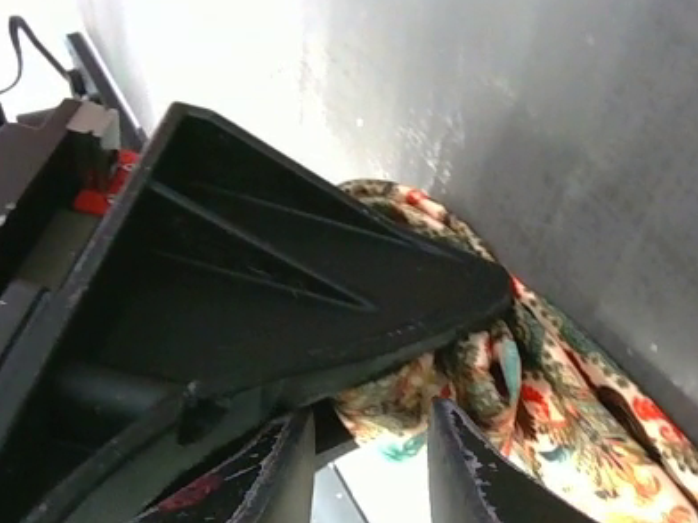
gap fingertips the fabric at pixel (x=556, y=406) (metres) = 0.039
